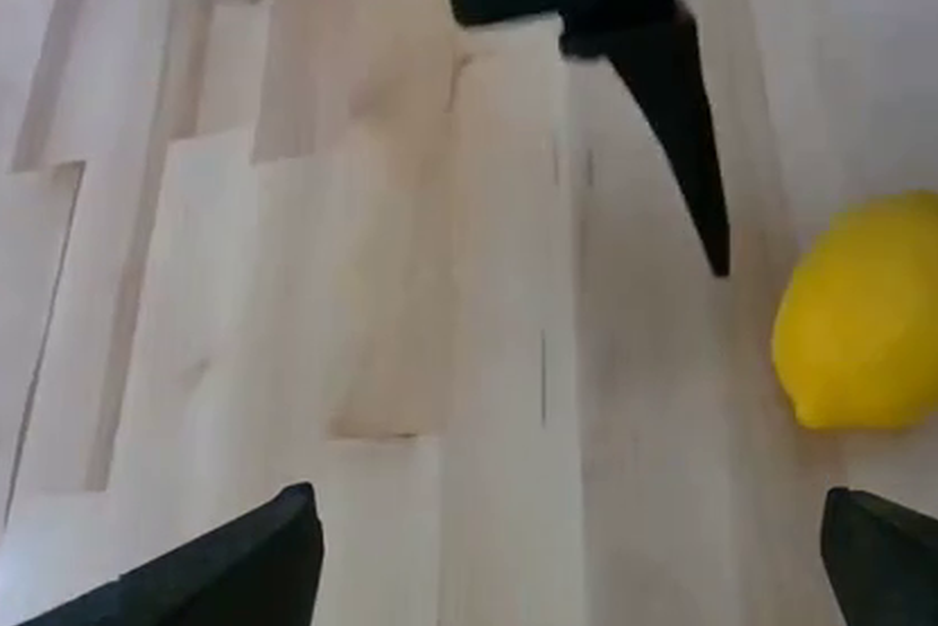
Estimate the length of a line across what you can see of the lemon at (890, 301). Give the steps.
Physical size ≈ 5.8 cm
Edges: (890, 197), (890, 428)
Size in the image = 428 - 197 = 231 px
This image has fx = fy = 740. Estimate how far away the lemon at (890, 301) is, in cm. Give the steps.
Depth = focal length · physical size / size in the image = 740 · 5.8 / 231 = 18.6 cm
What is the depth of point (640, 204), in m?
0.252
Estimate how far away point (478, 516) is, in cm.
23.1
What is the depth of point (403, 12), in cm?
31.0
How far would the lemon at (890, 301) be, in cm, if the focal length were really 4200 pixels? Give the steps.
Depth = focal length · physical size / size in the image = 4200 · 5.8 / 231 = 105.5 cm
